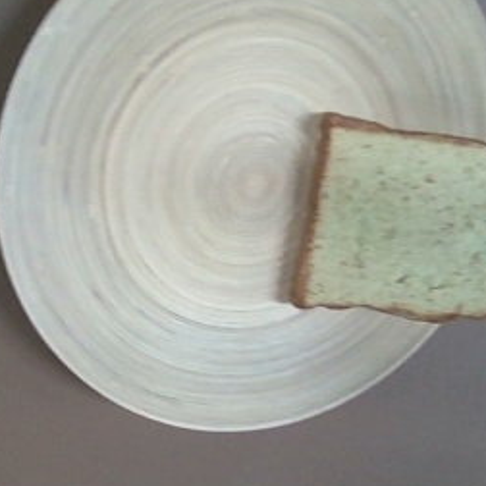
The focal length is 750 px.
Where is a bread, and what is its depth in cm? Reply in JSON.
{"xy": [427, 224], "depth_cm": 43.7}
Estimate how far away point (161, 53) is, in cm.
39.2
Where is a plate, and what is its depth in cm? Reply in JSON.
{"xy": [265, 8], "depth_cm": 39.7}
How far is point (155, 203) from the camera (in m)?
0.429
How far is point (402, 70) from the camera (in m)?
0.426
